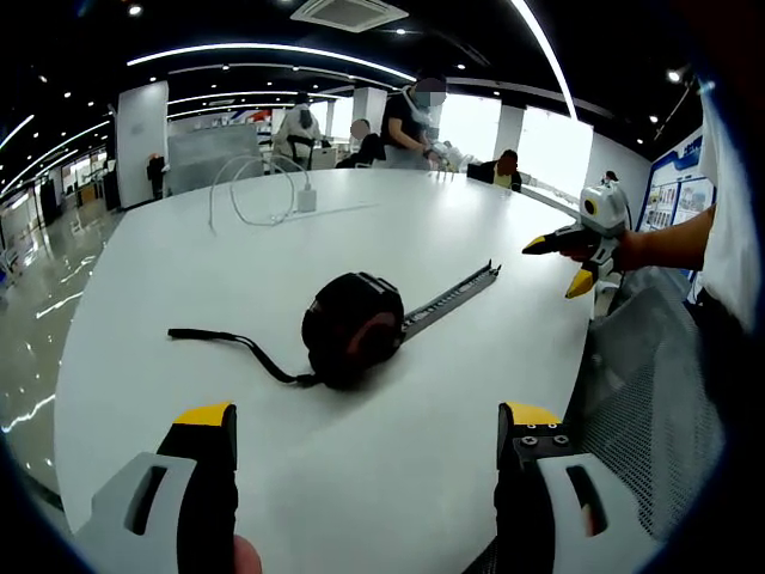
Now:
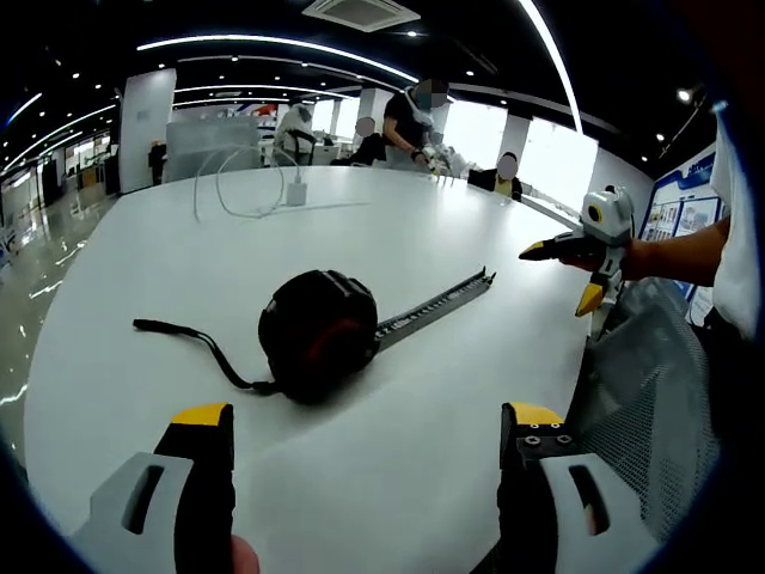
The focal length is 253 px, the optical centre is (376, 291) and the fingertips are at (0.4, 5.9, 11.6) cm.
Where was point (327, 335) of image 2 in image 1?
[364, 329]
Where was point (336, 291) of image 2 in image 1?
[372, 289]
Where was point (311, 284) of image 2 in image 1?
[349, 285]
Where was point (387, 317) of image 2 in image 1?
[409, 310]
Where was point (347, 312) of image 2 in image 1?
[380, 308]
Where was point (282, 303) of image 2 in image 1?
[325, 303]
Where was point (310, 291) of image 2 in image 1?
[349, 291]
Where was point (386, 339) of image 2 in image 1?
[409, 330]
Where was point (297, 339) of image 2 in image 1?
[340, 332]
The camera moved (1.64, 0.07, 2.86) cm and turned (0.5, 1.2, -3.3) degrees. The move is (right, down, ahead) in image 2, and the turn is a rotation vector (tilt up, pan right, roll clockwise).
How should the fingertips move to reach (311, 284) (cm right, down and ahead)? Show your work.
Same point in image 1: (349, 285)
Lens distortion: small
Without the rotation = (349, 285) rotated by (-0.5, -1.2, 3.3) degrees = (344, 285)
Parallax in x = 344 - 311 = 33 px
Pixels from centre = 344 - 376 = -32 px
Depth = (focal length * move right - pixels from centre * move ahead) / parallax = (253 * 1.64 - (-32) * 2.86) / 33 = (414.92 - (-91.52)) / 33 = 506.44 / 33 = 15.3 cm
Right of the camera = (x - centre x) * depth / focal length = (311 - 376) * 15.3 / 253 = -3.9 cm
Down from the camera = (y - centre y) * depth / focal length = (284 - 291) * 15.3 / 253 = -0.4 cm
From the fingertips = (right, down, depth) - fingertips = (-3.9, -0.4, 15.3) - (0.4, 5.9, 11.6) = (-4.3, -6.3, 3.7) cm
Between the fingers? no
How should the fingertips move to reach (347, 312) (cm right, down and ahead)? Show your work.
Same point in image 1: (380, 308)
Lens distortion: small
Without the rotation = (380, 308) rotated by (-0.5, -1.2, 3.3) degrees = (374, 310)
Parallax in x = 374 - 347 = 27 px
Pixels from centre = 374 - 376 = -2 px
Depth = (focal length * move right - pixels from centre * move ahead) / parallax = (253 * 1.64 - (-2) * 2.86) / 27 = (414.92 - (-5.72)) / 27 = 420.64 / 27 = 15.6 cm
Right of the camera = (x - centre x) * depth / focal length = (347 - 376) * 15.6 / 253 = -1.8 cm
Down from the camera = (y - centre y) * depth / focal length = (312 - 291) * 15.6 / 253 = 1.3 cm
From the fingertips = (right, down, depth) - fingertips = (-1.8, 1.3, 15.6) - (0.4, 5.9, 11.6) = (-2.2, -4.6, 4.0) cm
Between the fingers? no
